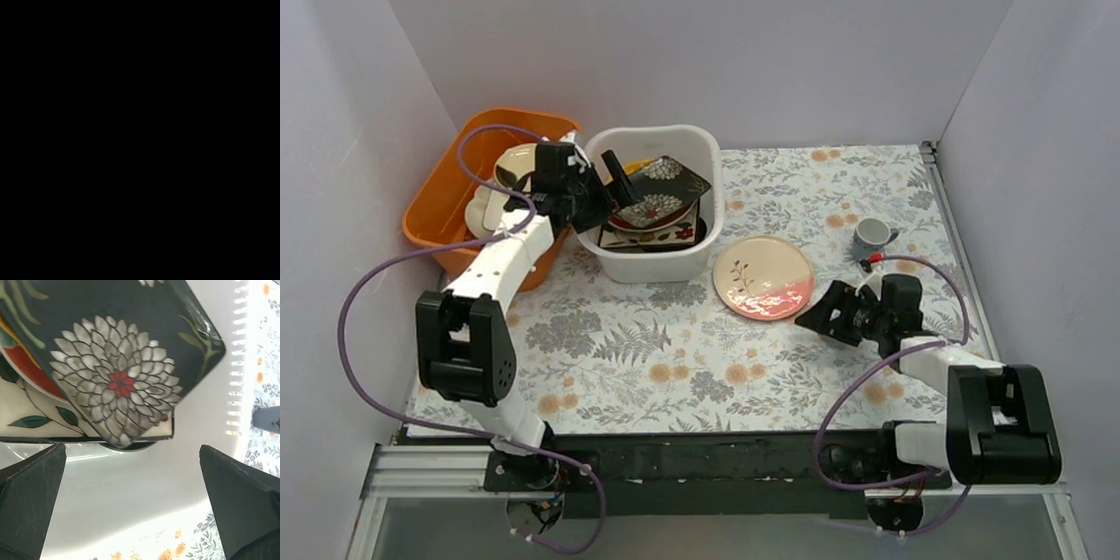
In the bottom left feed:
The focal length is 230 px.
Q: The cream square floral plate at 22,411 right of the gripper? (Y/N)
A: N
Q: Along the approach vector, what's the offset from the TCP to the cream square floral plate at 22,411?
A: Approximately 6.8 cm.
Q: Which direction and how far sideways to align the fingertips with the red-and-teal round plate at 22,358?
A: 10.0 cm left, roughly.
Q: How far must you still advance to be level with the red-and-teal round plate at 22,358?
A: Around 9.4 cm to go.
